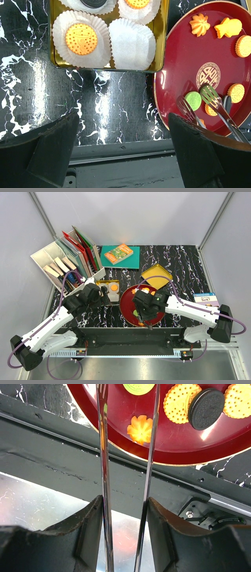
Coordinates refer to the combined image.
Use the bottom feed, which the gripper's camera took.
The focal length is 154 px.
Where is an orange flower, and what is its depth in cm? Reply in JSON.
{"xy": [139, 428], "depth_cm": 22.0}
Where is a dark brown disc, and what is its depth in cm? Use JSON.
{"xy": [205, 408], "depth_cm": 17.9}
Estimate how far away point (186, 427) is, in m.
0.22
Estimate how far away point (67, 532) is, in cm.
6.3
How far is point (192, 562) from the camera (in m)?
0.05
